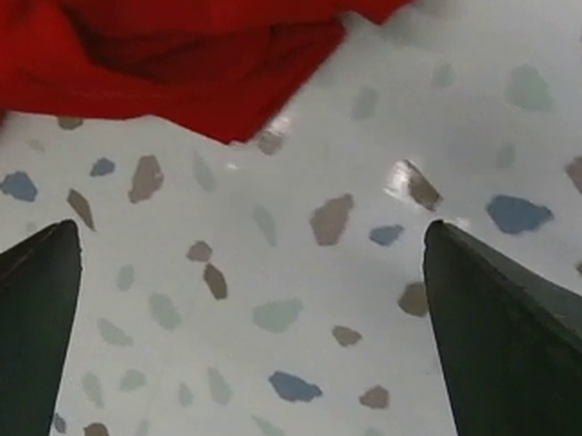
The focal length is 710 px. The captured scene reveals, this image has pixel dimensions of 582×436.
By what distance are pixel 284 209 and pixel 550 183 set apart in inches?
3.40

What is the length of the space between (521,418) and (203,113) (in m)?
0.149

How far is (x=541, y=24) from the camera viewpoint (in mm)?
205

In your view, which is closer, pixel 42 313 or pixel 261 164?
pixel 42 313

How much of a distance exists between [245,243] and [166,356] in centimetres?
6.0

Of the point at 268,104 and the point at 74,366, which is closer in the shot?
the point at 268,104

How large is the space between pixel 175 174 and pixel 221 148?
2.2 cm

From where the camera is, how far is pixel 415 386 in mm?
249

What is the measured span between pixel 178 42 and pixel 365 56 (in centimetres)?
6.1

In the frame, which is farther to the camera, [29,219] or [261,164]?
[29,219]

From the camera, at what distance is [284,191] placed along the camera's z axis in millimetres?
245

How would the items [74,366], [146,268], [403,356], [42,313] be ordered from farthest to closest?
[74,366], [146,268], [403,356], [42,313]

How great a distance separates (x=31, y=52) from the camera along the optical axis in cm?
17.5

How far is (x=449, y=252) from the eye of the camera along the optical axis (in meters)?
0.138

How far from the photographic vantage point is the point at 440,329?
0.476 feet

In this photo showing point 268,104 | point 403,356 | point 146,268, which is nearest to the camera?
point 268,104

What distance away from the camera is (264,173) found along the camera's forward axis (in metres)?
0.245

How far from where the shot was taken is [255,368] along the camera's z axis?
0.267m

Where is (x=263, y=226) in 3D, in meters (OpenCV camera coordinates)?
(-0.010, 0.003, 0.251)

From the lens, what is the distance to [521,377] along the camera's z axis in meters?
0.101

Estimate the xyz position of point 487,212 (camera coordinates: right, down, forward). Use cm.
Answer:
(6.1, -0.2, 22.5)

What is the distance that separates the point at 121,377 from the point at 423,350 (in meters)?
0.123

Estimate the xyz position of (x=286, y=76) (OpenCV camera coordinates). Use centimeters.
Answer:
(-0.2, -4.5, 22.0)
